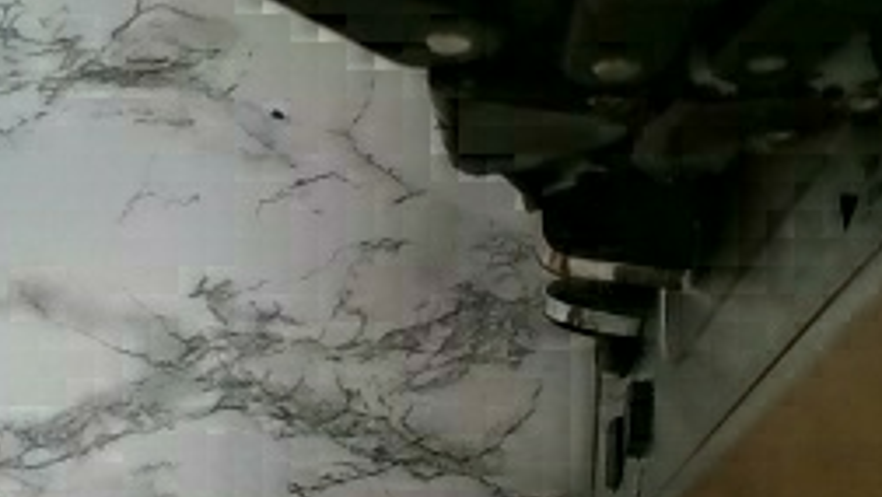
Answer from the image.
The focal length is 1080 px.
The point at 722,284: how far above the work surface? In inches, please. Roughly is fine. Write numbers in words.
Four inches
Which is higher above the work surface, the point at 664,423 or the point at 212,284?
The point at 664,423
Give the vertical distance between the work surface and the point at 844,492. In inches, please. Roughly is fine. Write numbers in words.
Four inches
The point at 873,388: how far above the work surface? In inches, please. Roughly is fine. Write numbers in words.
Five inches
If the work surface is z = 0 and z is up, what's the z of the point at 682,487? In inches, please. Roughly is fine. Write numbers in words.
Three inches
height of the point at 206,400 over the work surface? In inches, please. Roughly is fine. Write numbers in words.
Zero inches
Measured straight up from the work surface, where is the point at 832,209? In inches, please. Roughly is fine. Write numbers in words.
Five inches
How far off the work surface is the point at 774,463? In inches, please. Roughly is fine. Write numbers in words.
Four inches
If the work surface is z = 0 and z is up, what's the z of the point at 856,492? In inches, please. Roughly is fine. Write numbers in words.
Five inches
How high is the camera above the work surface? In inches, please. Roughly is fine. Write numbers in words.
Ten inches
